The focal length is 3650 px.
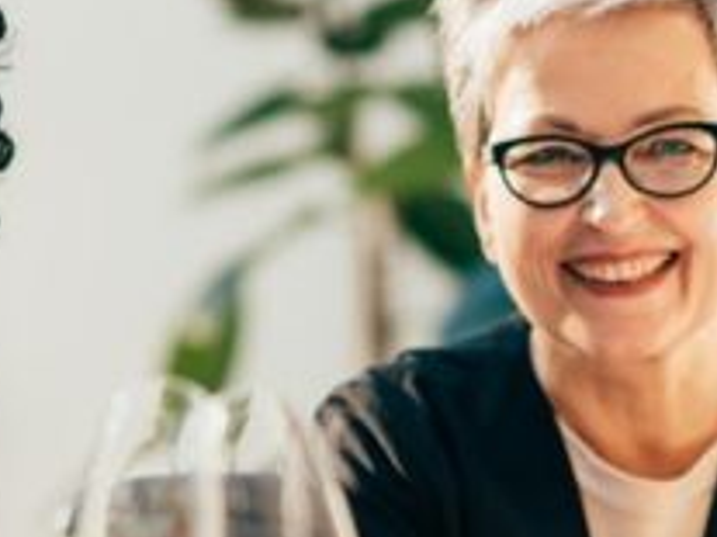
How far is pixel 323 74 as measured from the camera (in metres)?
5.55

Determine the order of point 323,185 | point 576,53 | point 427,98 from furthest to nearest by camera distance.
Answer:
point 323,185 → point 427,98 → point 576,53

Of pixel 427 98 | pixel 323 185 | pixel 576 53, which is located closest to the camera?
pixel 576 53

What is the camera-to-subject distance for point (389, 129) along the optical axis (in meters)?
5.53

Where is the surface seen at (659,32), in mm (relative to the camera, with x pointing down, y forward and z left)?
(-172, 2658, -219)

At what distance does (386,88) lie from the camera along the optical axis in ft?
15.9

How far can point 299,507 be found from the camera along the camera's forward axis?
1.85 metres

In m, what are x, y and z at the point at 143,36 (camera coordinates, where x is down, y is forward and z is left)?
(-0.35, 5.46, 0.32)

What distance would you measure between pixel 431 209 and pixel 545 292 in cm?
217

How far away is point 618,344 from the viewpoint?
104 inches

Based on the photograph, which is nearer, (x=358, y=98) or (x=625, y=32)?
(x=625, y=32)

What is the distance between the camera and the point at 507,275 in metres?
2.71

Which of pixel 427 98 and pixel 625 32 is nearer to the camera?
pixel 625 32

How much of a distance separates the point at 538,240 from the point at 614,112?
0.35 feet

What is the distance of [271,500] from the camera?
6.05 ft

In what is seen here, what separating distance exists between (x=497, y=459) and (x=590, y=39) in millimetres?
323

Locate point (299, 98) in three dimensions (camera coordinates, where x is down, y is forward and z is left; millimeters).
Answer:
(-231, 4980, 80)

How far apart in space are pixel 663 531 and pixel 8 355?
2.86 m

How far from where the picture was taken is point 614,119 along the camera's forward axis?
2.63 m

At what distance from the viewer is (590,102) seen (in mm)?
2628

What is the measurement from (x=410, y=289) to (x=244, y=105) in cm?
40

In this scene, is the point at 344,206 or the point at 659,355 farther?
the point at 344,206

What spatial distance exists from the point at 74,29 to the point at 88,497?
143 inches
